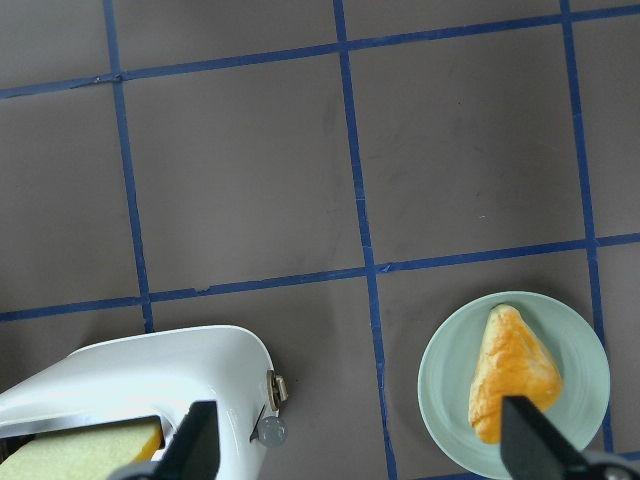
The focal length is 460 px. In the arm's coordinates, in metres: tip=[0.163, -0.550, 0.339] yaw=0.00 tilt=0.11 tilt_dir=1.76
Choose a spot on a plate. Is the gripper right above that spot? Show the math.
Plate: at (440, 384)
Going straight down, the gripper lands at: (341, 298)
Error right in the picture ≈ 0.105 m
Error up in the picture ≈ -0.093 m
Picture right, in the arm's axes = (cos(yaw), sin(yaw)) = (cos(0.00), sin(0.00)) = (1.000, 0.000)
Picture up, in the arm's axes = (-sin(yaw), cos(yaw)) = (0.000, 1.000)
Move = error right * picture right + error up * picture up = 0.105 * (1.000, 0.000) + (-0.093) * (0.000, 1.000) = (0.105, -0.093) m
Target = tip + move = (0.163, -0.550) + (0.105, -0.093) = (0.268, -0.643) m
Distance to move = sqrt(0.105^2 + (-0.093)^2) = 0.140 m
Lined up (within 0.02 m)? 0.140 >= 0.02, so no
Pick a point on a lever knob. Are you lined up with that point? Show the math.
Lever knob: at (271, 430)
Going straight down, the gripper lands at: (341, 298)
Error right in the picture ≈ -0.059 m
Error up in the picture ≈ -0.087 m
Picture right, in the arm's axes = (cos(yaw), sin(yaw)) = (cos(0.00), sin(0.00)) = (1.000, 0.000)
Picture up, in the arm's axes = (-sin(yaw), cos(yaw)) = (0.000, 1.000)
Move = error right * picture right + error up * picture up = -0.059 * (1.000, 0.000) + (-0.087) * (0.000, 1.000) = (-0.059, -0.087) m
Target = tip + move = (0.163, -0.550) + (-0.059, -0.087) = (0.104, -0.637) m
Distance to move = sqrt((-0.059)^2 + (-0.087)^2) = 0.105 m
Lined up (within 0.02 m)? 0.105 >= 0.02, so no
